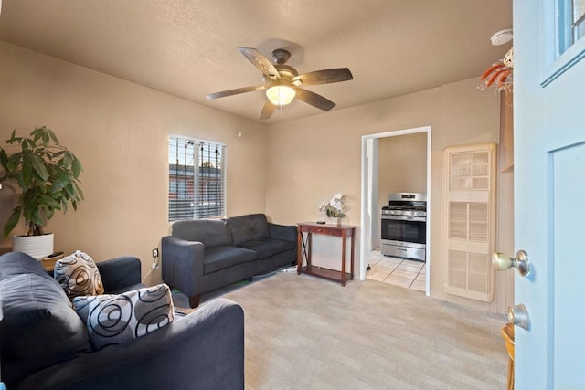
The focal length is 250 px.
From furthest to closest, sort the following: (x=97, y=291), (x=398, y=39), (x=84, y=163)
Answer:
(x=84, y=163), (x=398, y=39), (x=97, y=291)

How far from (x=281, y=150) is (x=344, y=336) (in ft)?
11.0

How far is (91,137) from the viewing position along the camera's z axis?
8.82ft

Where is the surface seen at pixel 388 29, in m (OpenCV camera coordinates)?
(0.77, -1.32, 1.98)

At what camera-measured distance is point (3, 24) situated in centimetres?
195

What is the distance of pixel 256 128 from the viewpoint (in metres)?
4.67

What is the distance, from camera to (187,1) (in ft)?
5.60

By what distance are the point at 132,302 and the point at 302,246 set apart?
9.99 ft

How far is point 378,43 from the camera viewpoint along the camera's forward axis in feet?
7.08

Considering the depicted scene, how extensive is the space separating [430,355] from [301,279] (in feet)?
6.53

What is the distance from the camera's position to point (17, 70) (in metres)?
2.25

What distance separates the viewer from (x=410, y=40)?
6.94ft

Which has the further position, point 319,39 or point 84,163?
point 84,163

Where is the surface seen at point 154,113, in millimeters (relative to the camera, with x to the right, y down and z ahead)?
(-1789, -1058, 3213)

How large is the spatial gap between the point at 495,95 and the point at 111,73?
4224mm

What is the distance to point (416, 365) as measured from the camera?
6.06 feet

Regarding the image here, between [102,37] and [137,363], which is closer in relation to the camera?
[137,363]

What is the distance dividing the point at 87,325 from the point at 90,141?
2358 mm

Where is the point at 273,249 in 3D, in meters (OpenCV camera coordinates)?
(-0.29, 0.84, 3.78)

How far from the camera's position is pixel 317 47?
7.25ft

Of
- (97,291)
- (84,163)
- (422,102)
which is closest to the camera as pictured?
(97,291)

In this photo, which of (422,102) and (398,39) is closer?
(398,39)

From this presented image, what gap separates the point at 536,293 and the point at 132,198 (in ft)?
11.6
